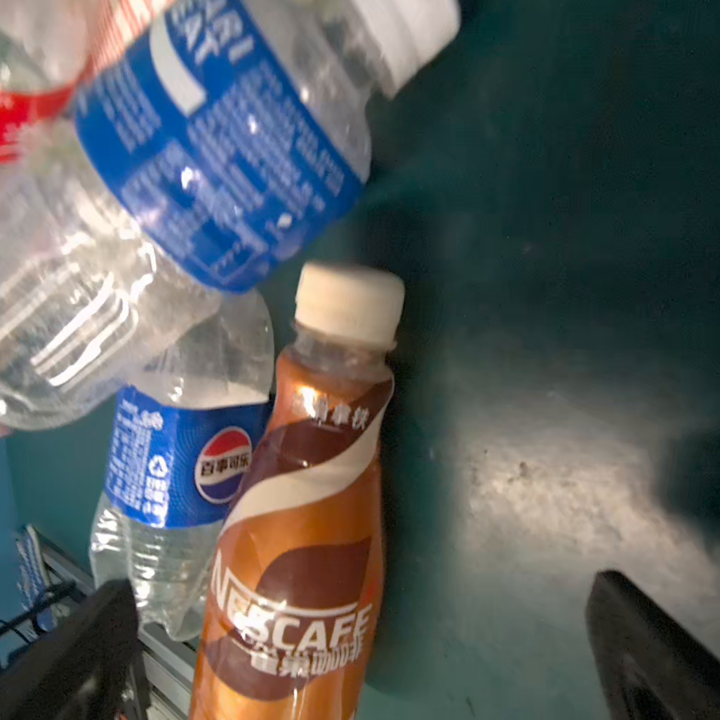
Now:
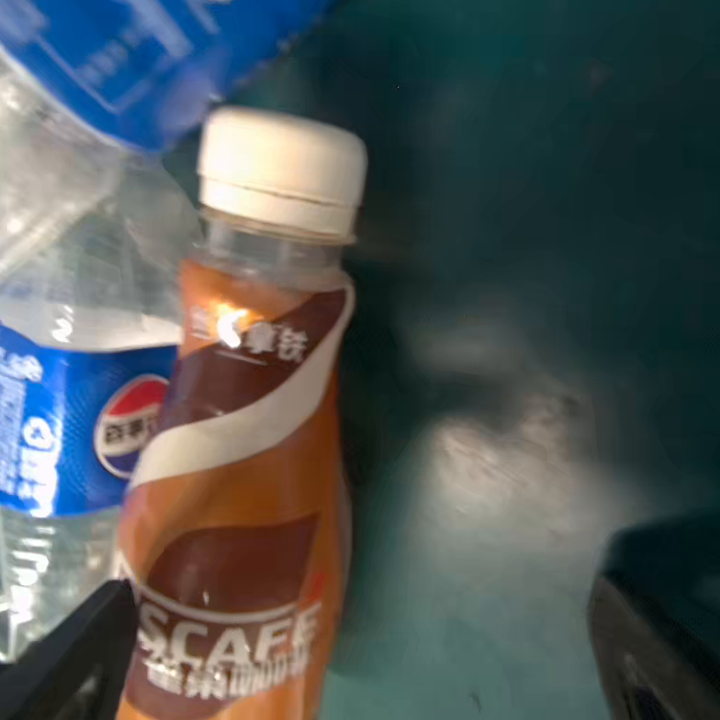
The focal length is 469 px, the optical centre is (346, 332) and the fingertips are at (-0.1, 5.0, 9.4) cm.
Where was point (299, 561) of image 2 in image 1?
[360, 572]
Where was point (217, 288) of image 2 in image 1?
[305, 378]
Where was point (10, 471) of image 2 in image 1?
[138, 494]
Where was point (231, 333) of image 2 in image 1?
[313, 408]
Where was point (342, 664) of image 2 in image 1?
[371, 674]
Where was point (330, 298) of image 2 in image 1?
[383, 387]
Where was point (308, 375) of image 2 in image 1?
[366, 440]
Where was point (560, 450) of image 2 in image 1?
[521, 503]
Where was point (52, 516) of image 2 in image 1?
[164, 527]
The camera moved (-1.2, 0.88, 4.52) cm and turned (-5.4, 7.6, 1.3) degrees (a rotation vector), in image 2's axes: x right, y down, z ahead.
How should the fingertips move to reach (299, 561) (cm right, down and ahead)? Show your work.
In image 1: (360, 572)
Lens distortion: small, but non-square pixels can throw off triangulation
Depth ~ 9.5 cm
Right of the camera ~ -1.0 cm
Down from the camera ~ 4.4 cm
Offset = (right, down, depth) - fingertips = (-1.0, 4.4, 9.5) - (-0.1, 5.0, 9.4) = (-0.9, -0.6, 0.1) cm
Between the fingers? yes
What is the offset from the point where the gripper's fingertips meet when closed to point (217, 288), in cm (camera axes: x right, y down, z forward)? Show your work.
In image 1: (305, 378)
Lens distortion: small, but non-square pixels can throw off triangulation
Depth ~ 8.8 cm
Right of the camera = (x - centre x) * depth / focal length = (217 - 346) * 8.8 / 469 = -2.4 cm
Down from the camera = (y - centre y) * depth / focal length = (288 - 332) * 8.8 / 469 = -0.8 cm
Offset = (right, down, depth) - fingertips = (-2.4, -0.8, 8.8) - (-0.1, 5.0, 9.4) = (-2.3, -5.8, -0.6) cm
Between the fingers? no
